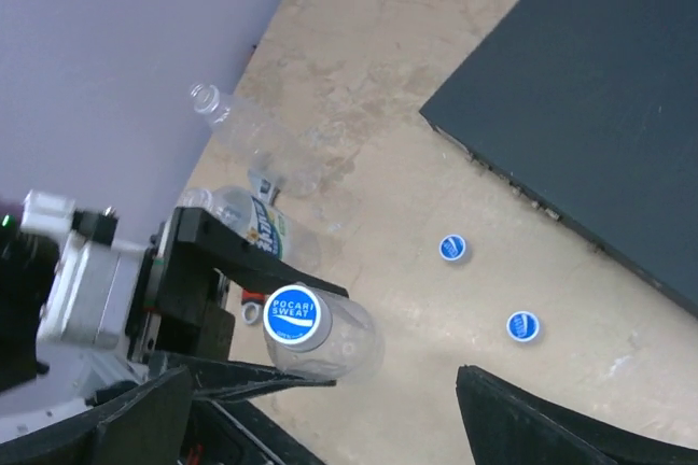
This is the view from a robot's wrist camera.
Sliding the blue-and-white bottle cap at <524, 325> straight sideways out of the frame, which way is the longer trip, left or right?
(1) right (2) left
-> 2
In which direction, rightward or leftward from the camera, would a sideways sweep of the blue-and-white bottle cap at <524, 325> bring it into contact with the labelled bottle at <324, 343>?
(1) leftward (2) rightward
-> 1
